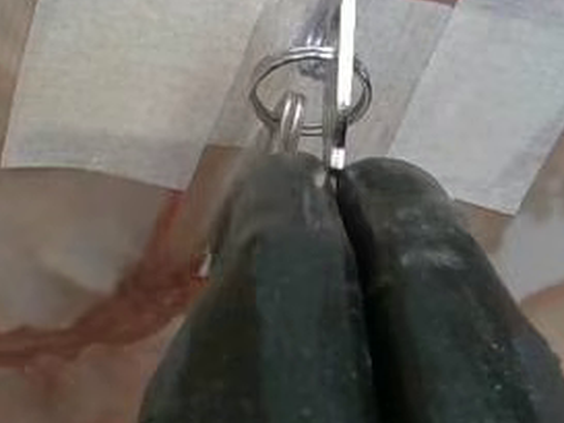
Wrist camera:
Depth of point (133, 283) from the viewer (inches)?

7.2 in.

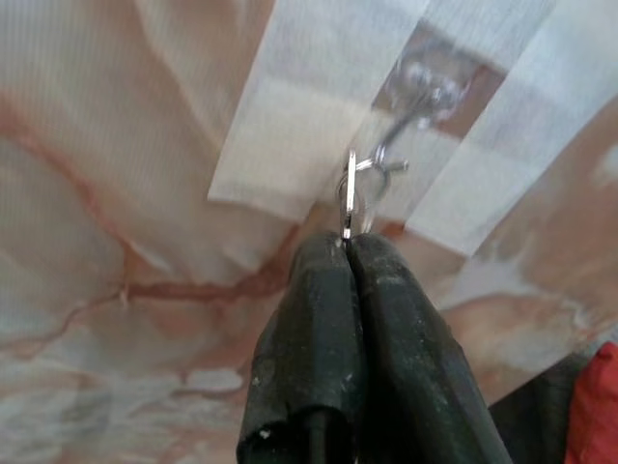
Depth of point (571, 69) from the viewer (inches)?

4.9 in.

